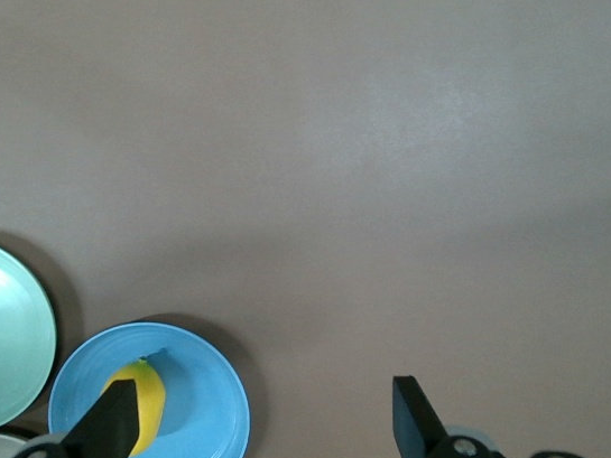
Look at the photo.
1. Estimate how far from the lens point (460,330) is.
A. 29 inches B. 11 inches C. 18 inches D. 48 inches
C. 18 inches
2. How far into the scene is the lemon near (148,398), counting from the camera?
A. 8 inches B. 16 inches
B. 16 inches
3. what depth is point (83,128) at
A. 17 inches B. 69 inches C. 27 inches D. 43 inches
A. 17 inches
